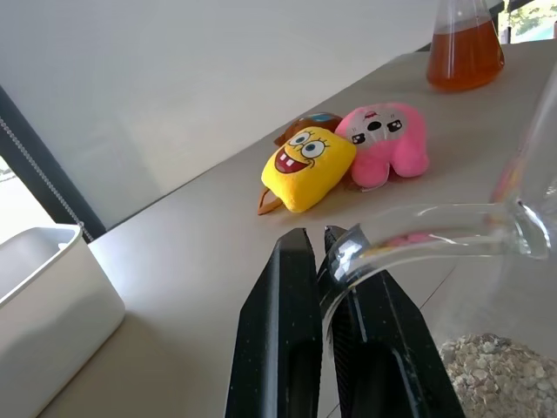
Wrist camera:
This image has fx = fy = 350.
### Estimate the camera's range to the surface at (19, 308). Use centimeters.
21.7

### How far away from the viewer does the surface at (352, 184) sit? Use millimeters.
370

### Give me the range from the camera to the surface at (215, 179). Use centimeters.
51.5

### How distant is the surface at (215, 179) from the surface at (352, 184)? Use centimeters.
22.7

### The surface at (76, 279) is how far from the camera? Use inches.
10.1

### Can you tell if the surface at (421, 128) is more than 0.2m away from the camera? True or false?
True

